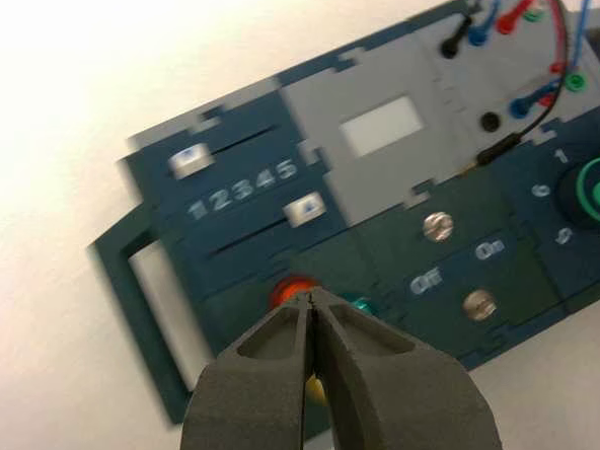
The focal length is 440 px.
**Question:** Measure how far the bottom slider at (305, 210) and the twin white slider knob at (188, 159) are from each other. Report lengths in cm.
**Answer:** roughly 7.6 cm

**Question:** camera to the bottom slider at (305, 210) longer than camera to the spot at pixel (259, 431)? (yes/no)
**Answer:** yes

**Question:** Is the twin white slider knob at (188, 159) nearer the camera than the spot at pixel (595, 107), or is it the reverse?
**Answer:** The twin white slider knob at (188, 159).

